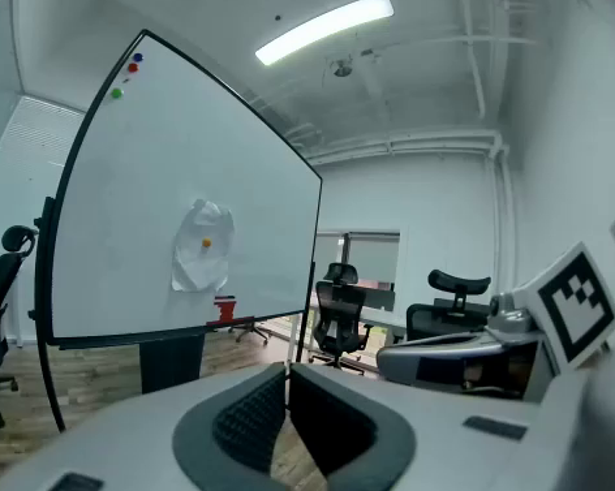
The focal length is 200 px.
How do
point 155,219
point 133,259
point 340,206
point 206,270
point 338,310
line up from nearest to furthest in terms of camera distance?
point 133,259 < point 155,219 < point 206,270 < point 338,310 < point 340,206

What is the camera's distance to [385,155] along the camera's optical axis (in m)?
2.83

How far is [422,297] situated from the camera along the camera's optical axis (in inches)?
85.88

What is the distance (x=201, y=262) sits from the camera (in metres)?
0.57

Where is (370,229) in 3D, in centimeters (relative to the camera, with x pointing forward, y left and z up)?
(273.5, -88.5, 22.6)

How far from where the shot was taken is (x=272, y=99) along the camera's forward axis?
2.52 m

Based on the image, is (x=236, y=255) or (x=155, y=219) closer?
(x=155, y=219)

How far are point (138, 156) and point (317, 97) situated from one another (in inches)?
111.71

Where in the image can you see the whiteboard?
[103,220]

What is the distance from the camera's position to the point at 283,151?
37.22 inches

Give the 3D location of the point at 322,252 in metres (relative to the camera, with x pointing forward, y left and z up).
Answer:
(3.122, -0.239, -0.101)

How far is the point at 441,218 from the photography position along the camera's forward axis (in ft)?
7.46

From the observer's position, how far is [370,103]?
2461 millimetres

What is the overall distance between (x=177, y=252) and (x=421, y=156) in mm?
3113

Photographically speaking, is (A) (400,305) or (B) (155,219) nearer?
(B) (155,219)

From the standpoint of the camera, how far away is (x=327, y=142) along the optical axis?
306.0 centimetres

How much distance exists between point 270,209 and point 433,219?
228.7 centimetres

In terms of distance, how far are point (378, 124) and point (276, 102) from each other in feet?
4.99
